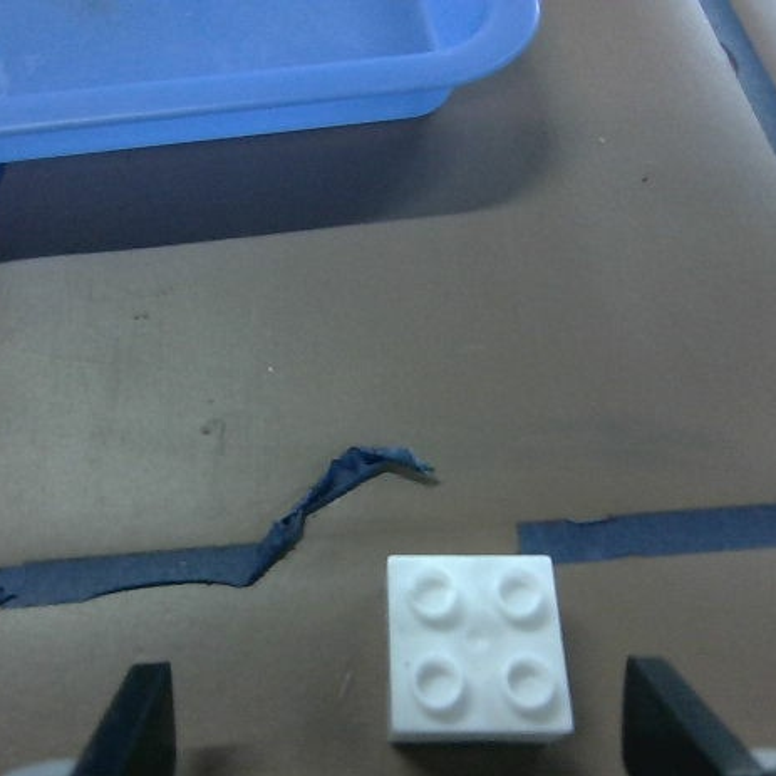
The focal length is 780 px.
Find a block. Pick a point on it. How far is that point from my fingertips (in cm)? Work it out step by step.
Where the fingertips would meet: at (394, 683), depth ≈ 16.0 cm
Block: at (476, 649), depth ≈ 14.1 cm
Forward = object depth − fingertip depth = 14.1 − 16.0 = -1.9 cm
Right of the fingertips ≈ 1.4 cm
Down from the fingertips ≈ -1.3 cm
Straight-line distance = √(forward² + right² + down²) = √((-1.9)² + 1.4² + (-1.3)²) = 2.7 cm
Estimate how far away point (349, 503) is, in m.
0.178
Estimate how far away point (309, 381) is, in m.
0.195
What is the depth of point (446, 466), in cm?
18.2
